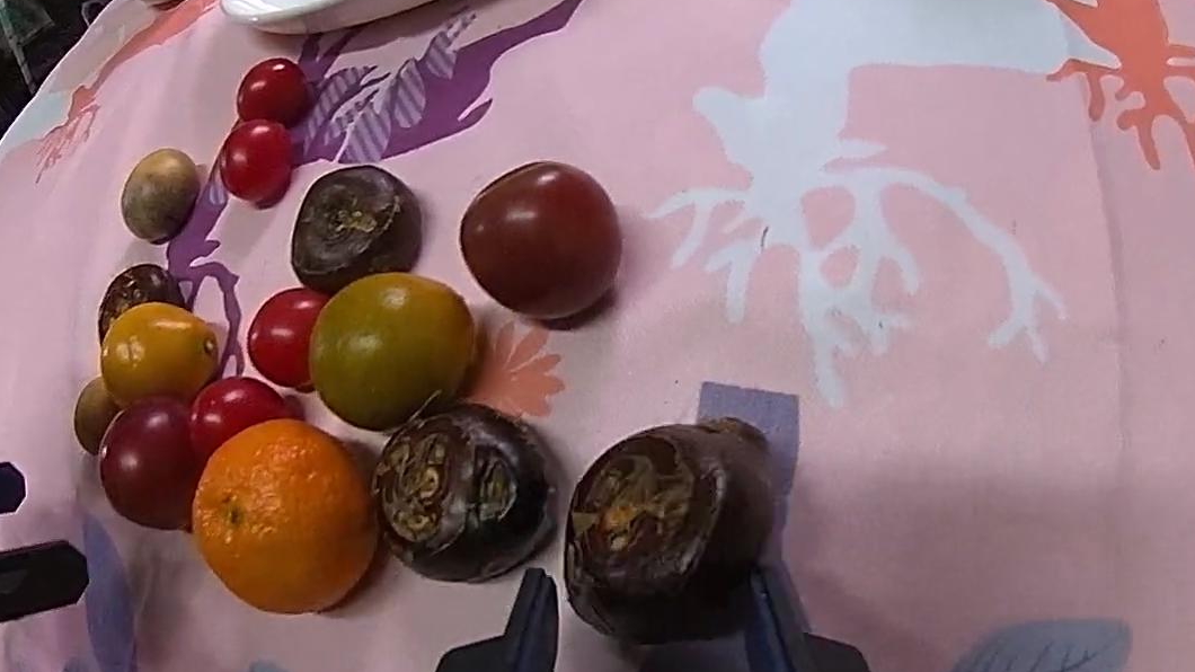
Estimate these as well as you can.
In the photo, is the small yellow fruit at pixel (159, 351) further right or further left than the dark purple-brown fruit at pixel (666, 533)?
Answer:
left
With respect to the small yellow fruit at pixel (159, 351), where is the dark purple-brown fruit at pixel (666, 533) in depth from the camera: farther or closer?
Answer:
closer
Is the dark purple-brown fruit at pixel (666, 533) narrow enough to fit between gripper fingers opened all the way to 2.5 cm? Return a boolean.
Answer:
False
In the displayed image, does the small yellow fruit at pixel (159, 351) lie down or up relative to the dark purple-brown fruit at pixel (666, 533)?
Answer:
up
